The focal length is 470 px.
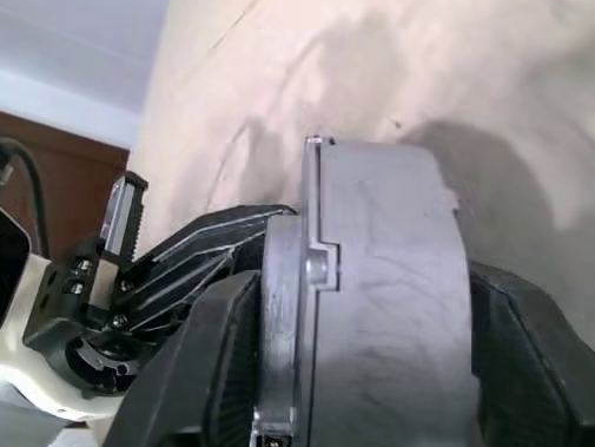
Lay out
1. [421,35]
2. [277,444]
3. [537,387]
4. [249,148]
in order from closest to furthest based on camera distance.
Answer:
[537,387], [277,444], [421,35], [249,148]

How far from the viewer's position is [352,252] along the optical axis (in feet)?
0.26

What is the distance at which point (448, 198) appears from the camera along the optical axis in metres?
0.09

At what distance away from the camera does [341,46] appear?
8.69 inches

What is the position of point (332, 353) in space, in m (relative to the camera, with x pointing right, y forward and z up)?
(0.006, 0.076, -0.021)

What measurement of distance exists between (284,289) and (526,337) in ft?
0.14

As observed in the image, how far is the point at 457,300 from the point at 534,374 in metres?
0.02

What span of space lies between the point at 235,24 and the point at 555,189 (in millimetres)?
350

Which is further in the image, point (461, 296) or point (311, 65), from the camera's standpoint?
point (311, 65)

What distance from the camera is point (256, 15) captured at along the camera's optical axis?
34.6 cm

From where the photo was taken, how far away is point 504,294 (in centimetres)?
7.5

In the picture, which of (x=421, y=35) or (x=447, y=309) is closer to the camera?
(x=447, y=309)

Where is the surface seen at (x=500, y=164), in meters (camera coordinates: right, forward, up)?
(0.053, 0.119, 0.015)

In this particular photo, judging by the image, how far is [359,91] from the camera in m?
0.20

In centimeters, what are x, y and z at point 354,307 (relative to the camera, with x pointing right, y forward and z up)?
(1.0, 7.7, -1.4)

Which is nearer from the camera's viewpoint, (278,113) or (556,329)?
(556,329)

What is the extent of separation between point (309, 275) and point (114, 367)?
0.13 meters

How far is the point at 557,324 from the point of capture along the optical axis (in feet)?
0.22

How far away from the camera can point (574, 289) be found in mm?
93

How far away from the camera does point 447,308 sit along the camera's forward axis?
77 mm

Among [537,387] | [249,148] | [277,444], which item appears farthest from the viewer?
[249,148]

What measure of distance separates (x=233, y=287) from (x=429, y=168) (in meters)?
0.05
